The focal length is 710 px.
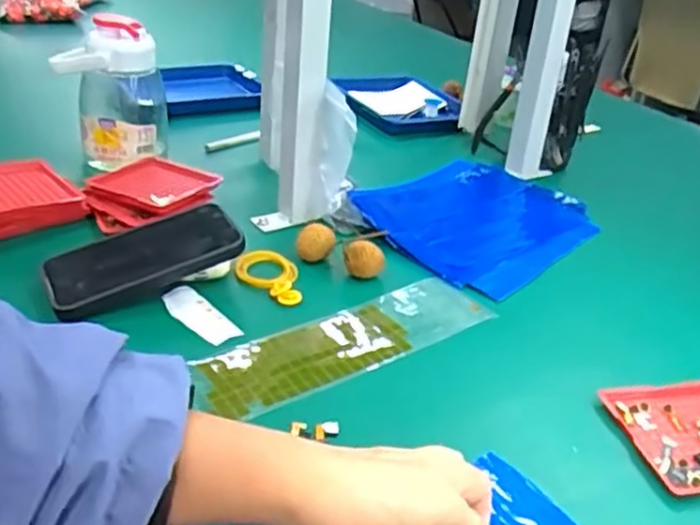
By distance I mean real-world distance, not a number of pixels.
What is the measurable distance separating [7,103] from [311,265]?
3.504ft

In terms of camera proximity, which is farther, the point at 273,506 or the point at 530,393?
the point at 530,393

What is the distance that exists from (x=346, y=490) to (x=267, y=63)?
552 mm

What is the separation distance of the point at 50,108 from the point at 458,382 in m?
1.140

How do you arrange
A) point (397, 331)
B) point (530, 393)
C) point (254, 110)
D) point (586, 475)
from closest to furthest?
point (586, 475), point (530, 393), point (397, 331), point (254, 110)

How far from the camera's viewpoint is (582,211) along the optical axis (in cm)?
81.9

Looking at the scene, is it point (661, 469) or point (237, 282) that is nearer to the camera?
point (661, 469)

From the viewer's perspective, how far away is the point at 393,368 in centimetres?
54.3

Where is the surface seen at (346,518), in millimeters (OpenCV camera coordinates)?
(-1, 115, 323)

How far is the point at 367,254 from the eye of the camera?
64.1 cm

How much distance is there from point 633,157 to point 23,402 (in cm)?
94.9

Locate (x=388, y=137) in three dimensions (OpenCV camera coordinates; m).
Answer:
(0.051, -0.168, 0.944)

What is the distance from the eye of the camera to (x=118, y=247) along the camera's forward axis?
60.8 cm

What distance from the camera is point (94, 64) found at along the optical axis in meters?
0.724

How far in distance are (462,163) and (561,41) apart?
180 mm

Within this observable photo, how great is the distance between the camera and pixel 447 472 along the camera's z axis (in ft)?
1.192

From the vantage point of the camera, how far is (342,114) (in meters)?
0.647

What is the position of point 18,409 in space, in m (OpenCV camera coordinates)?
(-0.130, 0.058, 0.284)

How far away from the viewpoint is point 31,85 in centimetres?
134.2

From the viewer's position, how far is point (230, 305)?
60.1 centimetres

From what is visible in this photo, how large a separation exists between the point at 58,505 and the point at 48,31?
116.6 cm

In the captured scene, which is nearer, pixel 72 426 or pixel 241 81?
pixel 72 426

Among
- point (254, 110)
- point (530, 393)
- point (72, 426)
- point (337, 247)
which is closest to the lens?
point (72, 426)
